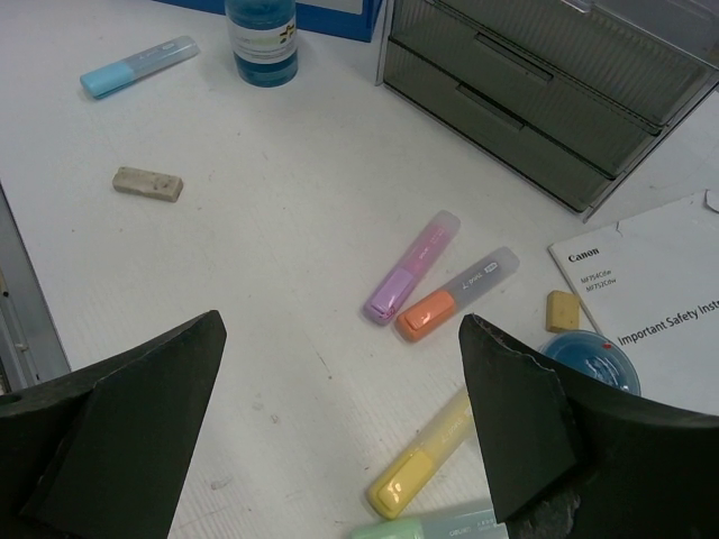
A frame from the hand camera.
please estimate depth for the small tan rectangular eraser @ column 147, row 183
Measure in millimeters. About 373 mm
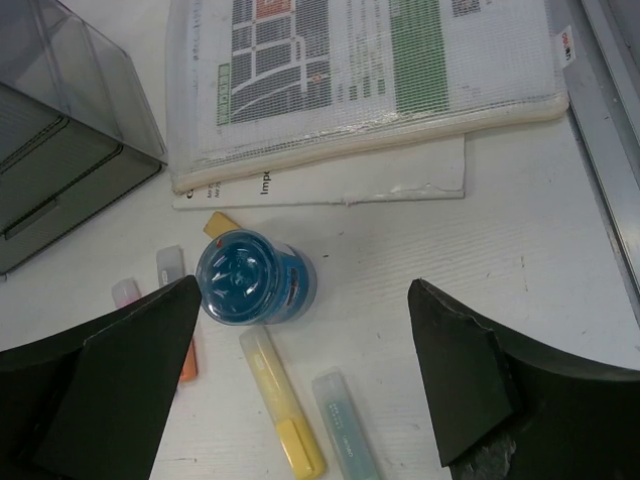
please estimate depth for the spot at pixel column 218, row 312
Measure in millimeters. About 267 mm
